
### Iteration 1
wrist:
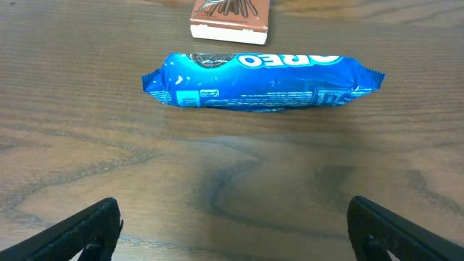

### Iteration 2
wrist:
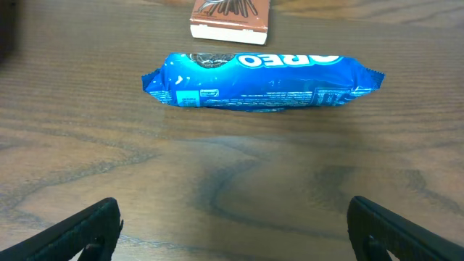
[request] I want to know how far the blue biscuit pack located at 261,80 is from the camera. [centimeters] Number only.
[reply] 17.5
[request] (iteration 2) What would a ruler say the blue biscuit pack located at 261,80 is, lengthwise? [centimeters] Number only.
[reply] 17.5
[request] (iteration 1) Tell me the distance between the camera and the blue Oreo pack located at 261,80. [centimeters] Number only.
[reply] 17.5
